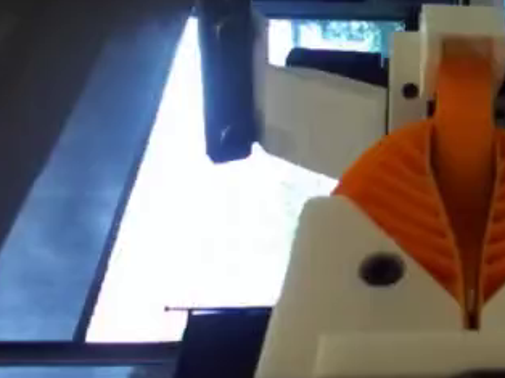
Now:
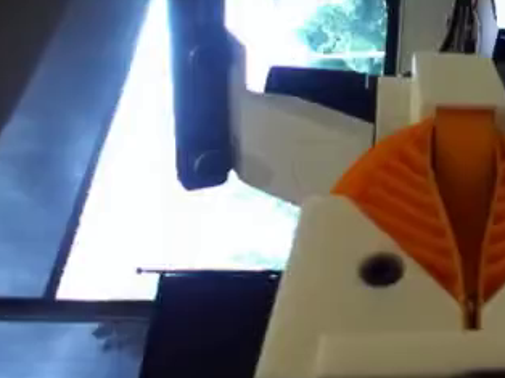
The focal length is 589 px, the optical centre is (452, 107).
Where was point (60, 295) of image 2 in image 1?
[89, 338]
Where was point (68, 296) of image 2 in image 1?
[97, 339]
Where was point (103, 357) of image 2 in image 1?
out of view
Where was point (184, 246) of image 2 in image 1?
[210, 287]
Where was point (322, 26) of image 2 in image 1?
hidden
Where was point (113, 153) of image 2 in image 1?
[141, 196]
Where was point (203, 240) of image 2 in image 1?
[229, 280]
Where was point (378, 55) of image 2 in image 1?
hidden
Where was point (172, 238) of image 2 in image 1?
[199, 279]
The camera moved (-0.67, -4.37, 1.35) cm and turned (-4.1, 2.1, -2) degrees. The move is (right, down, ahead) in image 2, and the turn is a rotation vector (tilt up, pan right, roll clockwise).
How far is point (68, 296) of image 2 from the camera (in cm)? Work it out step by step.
Match in image 1: (97, 339)
Lens distortion: small
Without the rotation = (97, 339) rotated by (4.1, -2.1, 2) degrees = (69, 284)
Parallax in y = 284 - 296 = -12 px
Pixels from centre = 284 - 107 = 177 px
Depth = (focal length * move down - pixels from centre * move ahead) / parallax = (589 * (-4.37) - 177 * 1.35) / (-12) = (-2573.93 - 238.95) / (-12) = -2812.88 / (-12) = 234.4 cm
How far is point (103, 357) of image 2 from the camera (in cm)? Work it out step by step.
Match in image 1: out of view, so can't triangulate
Estimated depth ~ 220.1 cm
